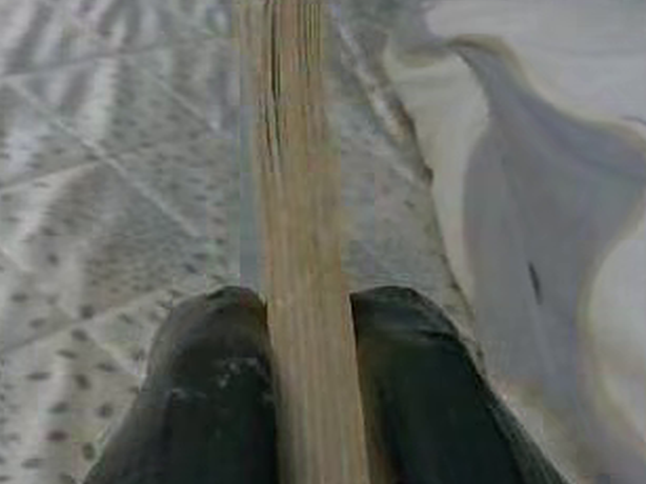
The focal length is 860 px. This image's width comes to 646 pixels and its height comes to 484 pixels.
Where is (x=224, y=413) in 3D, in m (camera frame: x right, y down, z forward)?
(-0.008, 0.013, 0.065)

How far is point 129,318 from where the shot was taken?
0.399 meters

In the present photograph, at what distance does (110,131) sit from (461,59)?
0.223 meters

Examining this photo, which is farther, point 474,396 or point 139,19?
point 139,19

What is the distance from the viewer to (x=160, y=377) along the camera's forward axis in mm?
71

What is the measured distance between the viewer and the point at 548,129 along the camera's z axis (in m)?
0.462

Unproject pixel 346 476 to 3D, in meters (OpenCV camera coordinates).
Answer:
(0.002, 0.019, 0.069)

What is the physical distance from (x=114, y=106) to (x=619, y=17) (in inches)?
12.18

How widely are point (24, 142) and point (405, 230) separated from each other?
0.237 m

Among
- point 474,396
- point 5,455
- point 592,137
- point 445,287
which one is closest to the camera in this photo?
point 474,396

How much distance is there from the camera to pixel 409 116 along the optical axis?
1.982 feet

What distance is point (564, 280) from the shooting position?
397 mm

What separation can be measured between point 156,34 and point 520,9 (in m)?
0.257

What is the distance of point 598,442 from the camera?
351mm

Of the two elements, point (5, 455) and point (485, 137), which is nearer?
point (5, 455)

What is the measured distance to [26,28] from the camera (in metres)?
0.575

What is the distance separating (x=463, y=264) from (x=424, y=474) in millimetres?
445

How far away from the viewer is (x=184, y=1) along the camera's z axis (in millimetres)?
690

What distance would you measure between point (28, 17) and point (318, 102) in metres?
0.546

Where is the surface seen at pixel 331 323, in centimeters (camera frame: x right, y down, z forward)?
(0.1, 0.8, 7.9)

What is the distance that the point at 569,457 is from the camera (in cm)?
37.1

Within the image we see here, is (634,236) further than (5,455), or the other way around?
(634,236)

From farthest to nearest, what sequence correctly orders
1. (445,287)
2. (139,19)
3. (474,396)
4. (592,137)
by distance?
(139,19), (445,287), (592,137), (474,396)
